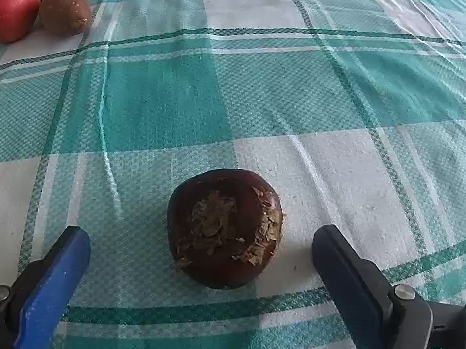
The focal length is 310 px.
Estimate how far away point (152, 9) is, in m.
0.23
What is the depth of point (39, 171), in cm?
14.0
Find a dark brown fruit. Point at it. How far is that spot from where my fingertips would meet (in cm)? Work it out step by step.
Where the fingertips would meet: at (202, 229), depth ≈ 12.9 cm
Dark brown fruit: at (223, 215), depth ≈ 9.7 cm
Ahead = object depth - fingertip depth = 9.7 - 12.9 = -3.2 cm
Right of the fingertips ≈ 0.7 cm
Down from the fingertips ≈ -1.4 cm
Total distance = sqrt(ahead^2 + right^2 + down^2) = sqrt((-3.2)^2 + 0.7^2 + (-1.4)^2) = 3.6 cm
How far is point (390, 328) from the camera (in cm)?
5.7
